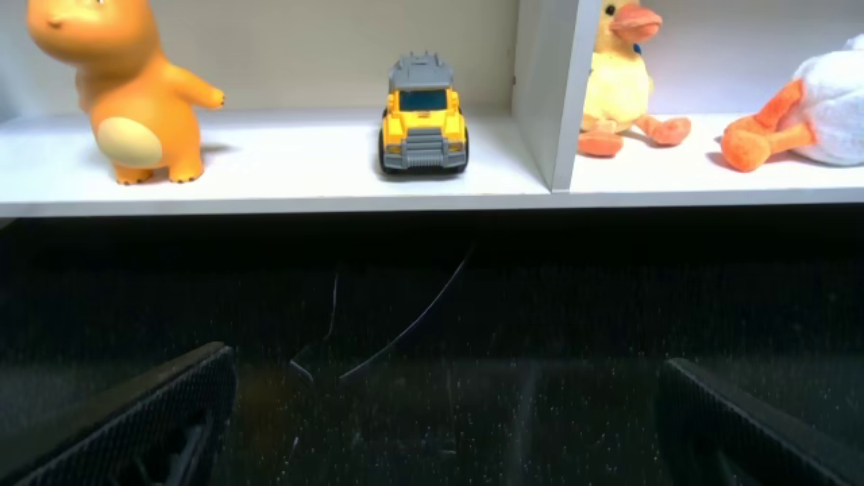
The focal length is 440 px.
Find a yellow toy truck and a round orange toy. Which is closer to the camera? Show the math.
Yellow toy truck: at (424, 130), depth ≈ 28.6 cm
Round orange toy: at (97, 34), depth ≈ 24.8 cm
Depths: 24.8 < 28.6
Closer: round orange toy
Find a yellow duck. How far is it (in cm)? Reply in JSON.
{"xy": [618, 81], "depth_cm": 33.7}
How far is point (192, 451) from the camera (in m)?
0.09
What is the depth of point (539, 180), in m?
0.31
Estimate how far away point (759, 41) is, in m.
0.39
